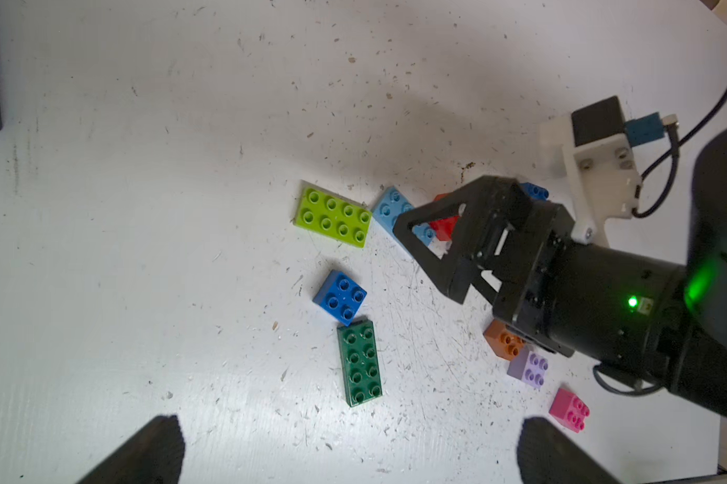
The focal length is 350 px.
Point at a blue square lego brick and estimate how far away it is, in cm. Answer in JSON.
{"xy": [339, 297], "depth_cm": 28.6}
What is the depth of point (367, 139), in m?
0.319
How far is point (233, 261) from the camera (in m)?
0.270
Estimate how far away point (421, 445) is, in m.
0.337
